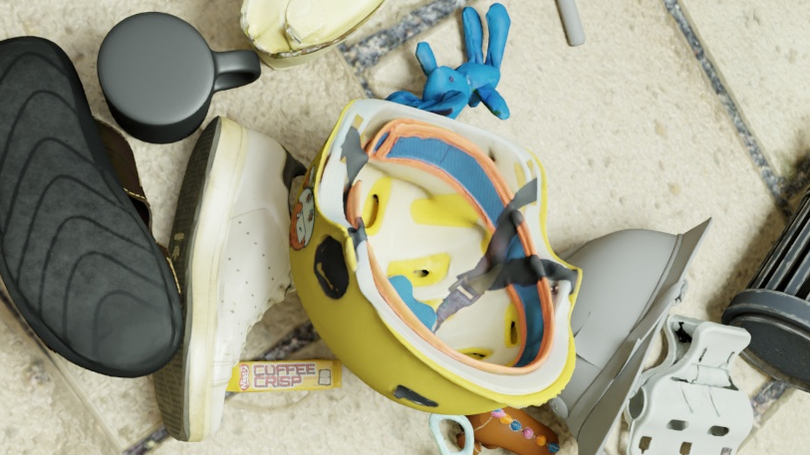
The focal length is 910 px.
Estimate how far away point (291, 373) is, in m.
0.714
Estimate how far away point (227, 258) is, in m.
0.643
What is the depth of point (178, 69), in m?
0.623
